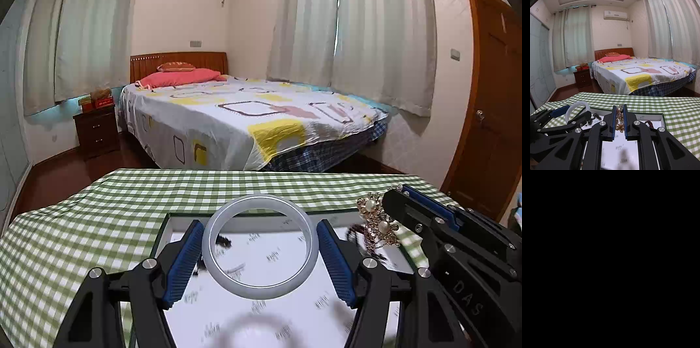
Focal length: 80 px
**What's the straight distance from the spot at pixel 572,61 over to the spot at pixel 569,78? (Unit: centimeters) Leave out the unit.**
55

**what is distance between the spot at pixel 665,58 and the spot at pixel 646,85
(Unit: centimeters) Leave out the unit.**
140

**In terms of distance from the camera, does the spot at pixel 665,58 exceed the spot at pixel 569,78?**
No

**Camera-to-spot at pixel 614,46 range? (Unit: centimeters) Leave out the unit.**
251

**The spot at pixel 577,48 vs the spot at pixel 646,85: is the first one farther from the camera?**
Yes

